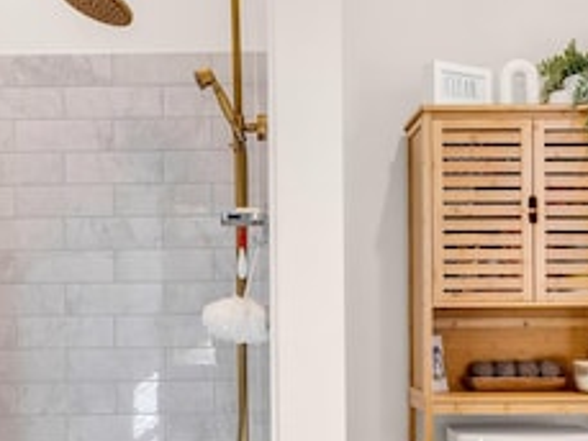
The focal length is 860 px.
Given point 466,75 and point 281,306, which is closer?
point 281,306

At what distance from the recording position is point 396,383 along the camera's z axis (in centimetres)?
264

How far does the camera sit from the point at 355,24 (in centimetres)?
272

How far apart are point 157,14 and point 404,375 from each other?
1.34 metres

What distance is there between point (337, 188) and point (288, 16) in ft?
1.11

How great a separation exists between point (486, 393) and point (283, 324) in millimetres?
1035

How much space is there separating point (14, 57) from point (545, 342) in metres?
1.84

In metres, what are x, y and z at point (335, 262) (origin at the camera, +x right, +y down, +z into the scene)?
(0.08, 0.08, 1.65)

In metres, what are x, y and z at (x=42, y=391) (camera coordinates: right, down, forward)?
(-0.77, 0.52, 2.54)

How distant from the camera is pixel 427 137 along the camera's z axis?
2409 mm

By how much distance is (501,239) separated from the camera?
2.42 metres

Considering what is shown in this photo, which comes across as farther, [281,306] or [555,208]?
[555,208]

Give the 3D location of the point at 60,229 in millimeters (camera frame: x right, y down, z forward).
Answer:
(-713, 30, 2587)

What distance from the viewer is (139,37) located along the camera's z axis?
8.75ft

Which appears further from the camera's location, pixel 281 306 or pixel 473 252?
pixel 473 252

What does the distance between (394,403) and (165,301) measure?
768 millimetres

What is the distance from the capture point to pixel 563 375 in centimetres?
251

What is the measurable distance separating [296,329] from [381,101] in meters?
1.24

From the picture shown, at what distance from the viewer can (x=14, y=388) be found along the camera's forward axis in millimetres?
2532

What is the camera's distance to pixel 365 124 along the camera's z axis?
8.83 feet

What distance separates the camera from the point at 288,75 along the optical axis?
1.67 metres
